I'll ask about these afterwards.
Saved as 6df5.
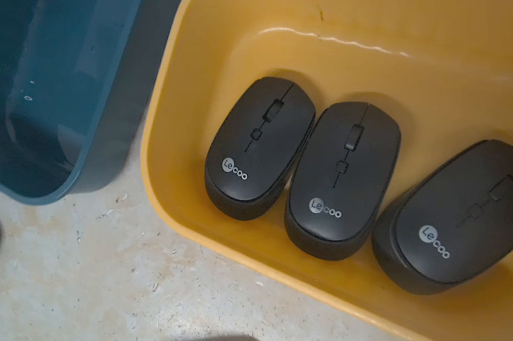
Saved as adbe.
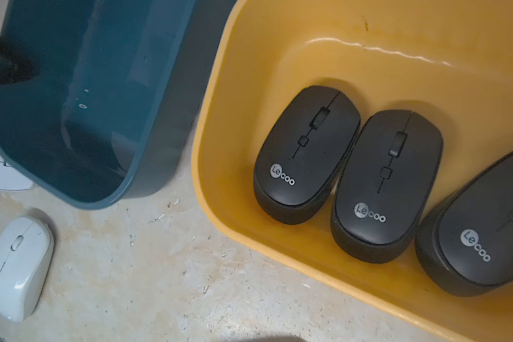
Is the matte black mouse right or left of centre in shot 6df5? Right.
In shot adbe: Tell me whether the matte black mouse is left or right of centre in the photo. Right.
